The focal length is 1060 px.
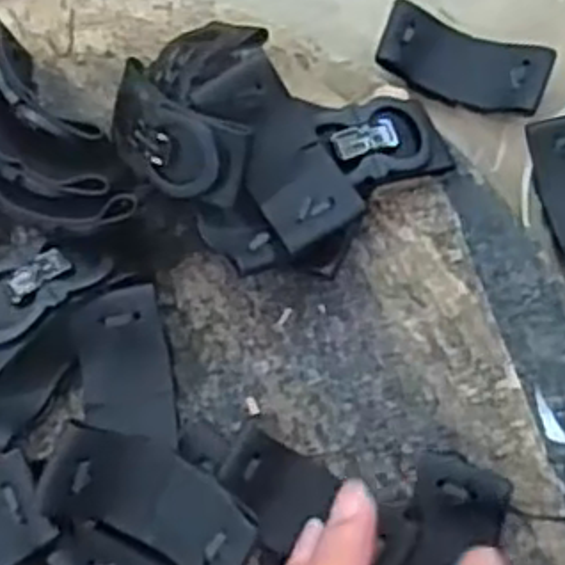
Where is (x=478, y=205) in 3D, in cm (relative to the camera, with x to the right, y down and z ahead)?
(6.3, -2.5, 34.0)

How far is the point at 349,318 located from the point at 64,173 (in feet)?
0.321

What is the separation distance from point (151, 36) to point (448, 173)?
0.365 feet

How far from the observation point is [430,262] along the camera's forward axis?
1.101 feet

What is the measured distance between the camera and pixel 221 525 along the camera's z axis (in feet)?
0.956

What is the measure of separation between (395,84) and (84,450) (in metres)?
0.158

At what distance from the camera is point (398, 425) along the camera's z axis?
324 millimetres

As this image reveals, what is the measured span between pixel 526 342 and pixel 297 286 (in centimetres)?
7.2

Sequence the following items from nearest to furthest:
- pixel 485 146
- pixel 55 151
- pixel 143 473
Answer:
pixel 143 473 → pixel 55 151 → pixel 485 146

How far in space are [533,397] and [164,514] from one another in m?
0.114

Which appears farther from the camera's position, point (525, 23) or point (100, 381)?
point (525, 23)

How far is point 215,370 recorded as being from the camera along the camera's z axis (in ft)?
1.077

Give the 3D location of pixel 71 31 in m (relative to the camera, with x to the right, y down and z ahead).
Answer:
(-0.072, -0.086, 0.357)

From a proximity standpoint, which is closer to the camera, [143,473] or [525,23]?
[143,473]

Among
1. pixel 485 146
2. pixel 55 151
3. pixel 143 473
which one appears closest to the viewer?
pixel 143 473

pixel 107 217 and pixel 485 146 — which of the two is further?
pixel 485 146

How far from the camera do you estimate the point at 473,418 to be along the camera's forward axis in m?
0.324

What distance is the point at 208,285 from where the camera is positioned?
33.4 centimetres

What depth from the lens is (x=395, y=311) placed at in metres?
0.332

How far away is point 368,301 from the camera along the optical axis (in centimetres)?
33.3

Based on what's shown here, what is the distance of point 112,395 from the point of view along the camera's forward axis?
32.1cm

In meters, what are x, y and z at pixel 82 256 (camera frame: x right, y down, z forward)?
(-0.060, -0.008, 0.320)

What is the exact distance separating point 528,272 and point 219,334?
0.099 m
